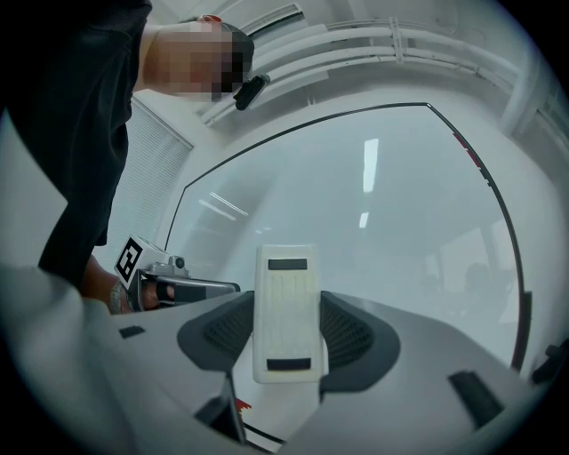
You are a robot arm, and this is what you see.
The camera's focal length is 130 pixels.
I want to know how far the eraser seen at (x=286, y=310) is from the camera. (Unit: cm)
Answer:
10
I want to know how far the surface at (x=227, y=195) is from the camera. (Unit: cm)
Answer:
43
I want to know how far the surface at (x=343, y=250) is from the camera. (Unit: cm)
Answer:
22
I want to know how far the surface at (x=243, y=318) is from the camera. (Unit: cm)
Answer:
9
I want to know how far the surface at (x=312, y=136) is from the camera. (Unit: cm)
Answer:
36
